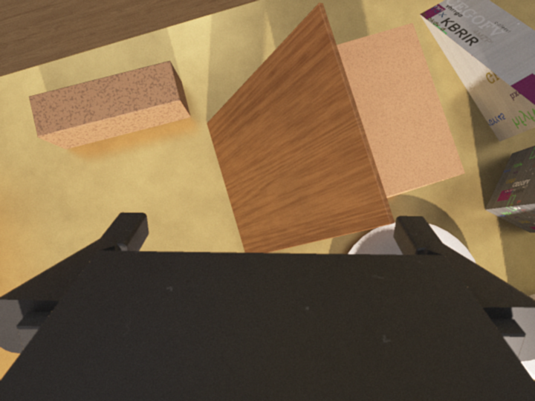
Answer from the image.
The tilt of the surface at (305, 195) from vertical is 30°.
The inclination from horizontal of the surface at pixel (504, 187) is 90°.
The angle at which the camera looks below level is 85°.
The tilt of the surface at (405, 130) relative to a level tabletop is 0°.
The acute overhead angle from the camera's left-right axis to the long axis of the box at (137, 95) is 15°.
